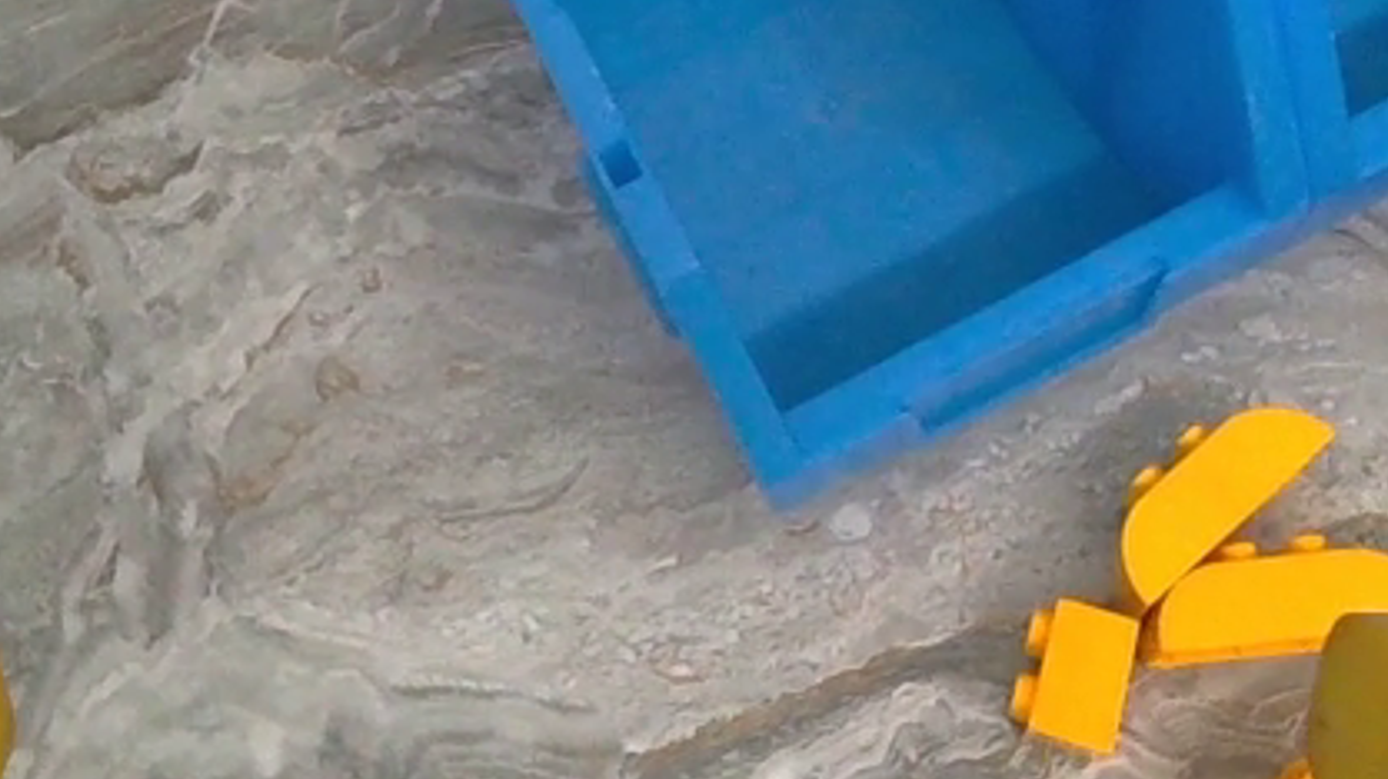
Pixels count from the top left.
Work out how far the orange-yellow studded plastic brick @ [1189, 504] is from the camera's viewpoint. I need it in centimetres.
31.7

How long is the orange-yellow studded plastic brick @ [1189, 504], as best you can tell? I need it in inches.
2.3

